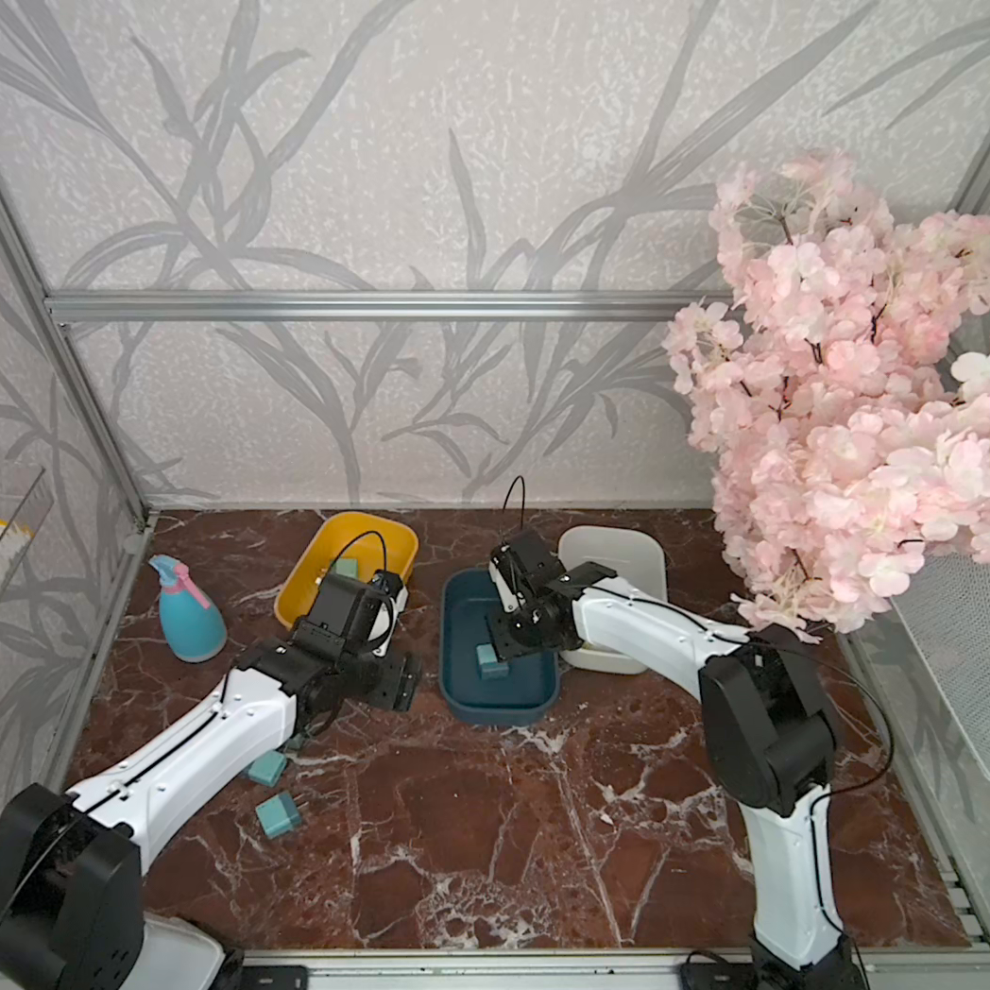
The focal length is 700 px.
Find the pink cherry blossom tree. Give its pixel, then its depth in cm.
(848, 424), 54.1 cm
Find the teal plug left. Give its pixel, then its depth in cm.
(269, 768), 90.4 cm
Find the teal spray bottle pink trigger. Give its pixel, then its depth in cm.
(196, 633), 100.6 cm
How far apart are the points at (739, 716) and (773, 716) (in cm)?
5.6
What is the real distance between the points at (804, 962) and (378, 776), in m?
0.513
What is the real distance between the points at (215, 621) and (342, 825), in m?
0.357
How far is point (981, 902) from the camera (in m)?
0.865
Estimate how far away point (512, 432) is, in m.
1.161
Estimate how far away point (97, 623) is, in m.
1.138
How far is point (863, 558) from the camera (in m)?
0.507
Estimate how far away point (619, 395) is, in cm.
110.9
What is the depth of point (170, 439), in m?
1.161
